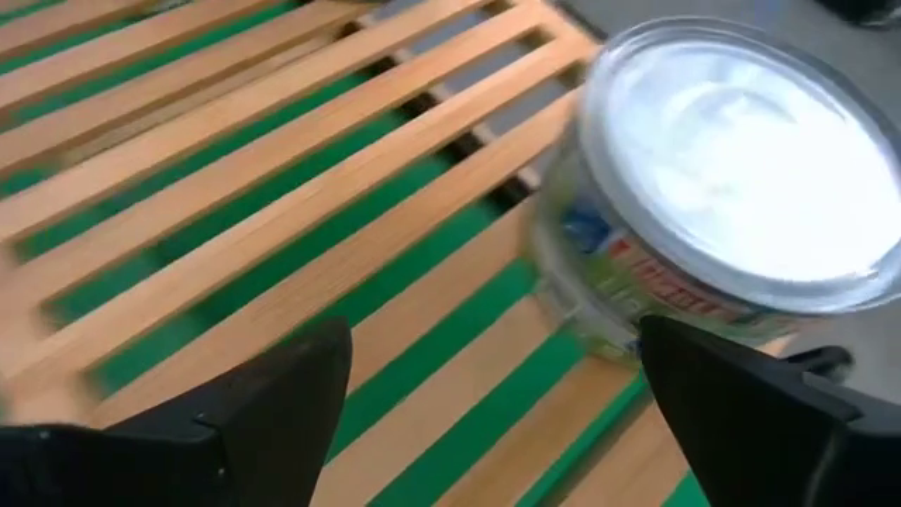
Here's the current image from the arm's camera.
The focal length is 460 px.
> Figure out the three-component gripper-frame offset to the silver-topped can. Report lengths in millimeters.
right 56, up 25, forward 16
